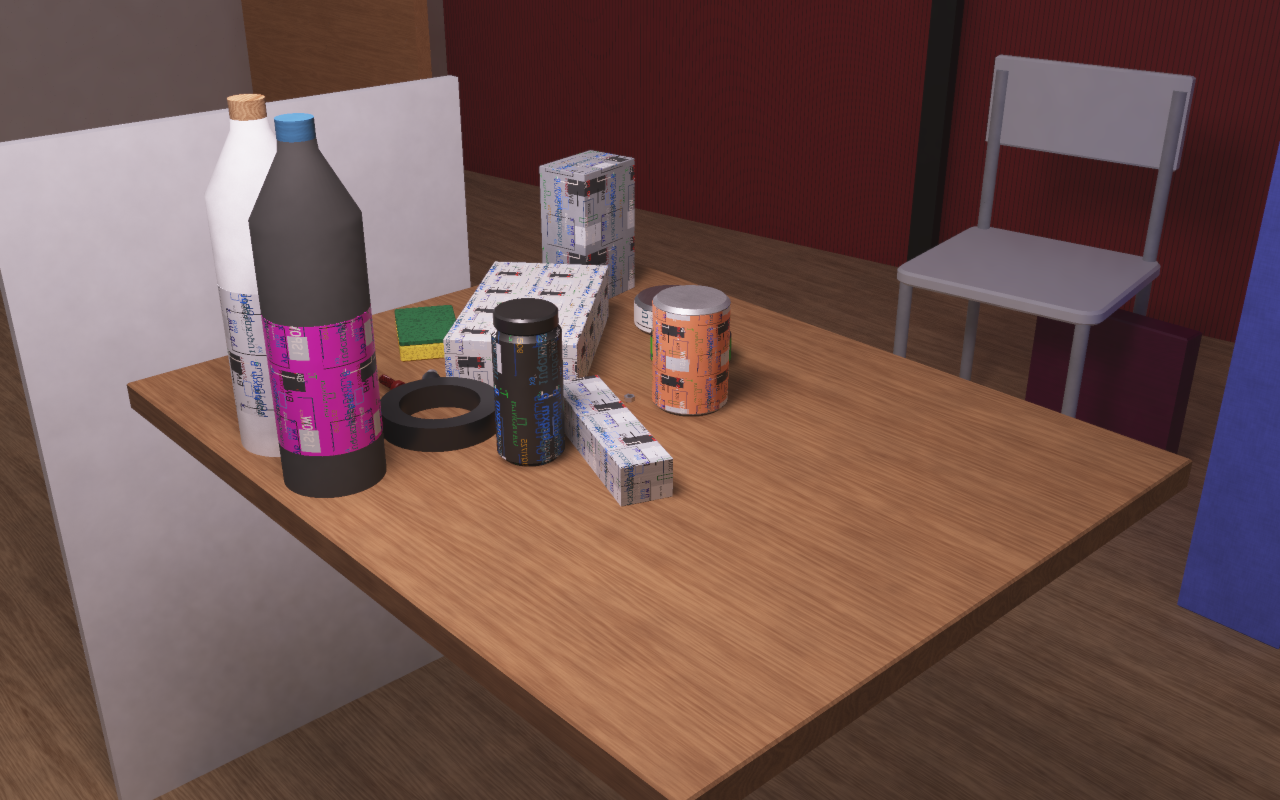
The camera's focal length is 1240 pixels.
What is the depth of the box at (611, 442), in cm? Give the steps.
True size ≈ 5.7 cm
Edge pixels: (587, 461), (638, 421)
Apparent size = √((638 - 587)² + (461 - 421)²) = 65 px
Depth = focal length × true size / apparent size = 1240 × 5.7 / 65 = 108.7 cm
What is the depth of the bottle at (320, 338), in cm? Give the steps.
True size ≈ 31.7 cm
Edge pixels: (290, 113), (342, 496)
Apparent size = √((342 - 290)² + (496 - 113)²) = 387 px
Depth = focal length × true size / apparent size = 1240 × 31.7 / 387 = 101.6 cm
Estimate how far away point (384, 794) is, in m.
1.843
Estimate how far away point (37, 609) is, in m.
2.274
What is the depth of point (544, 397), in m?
1.063
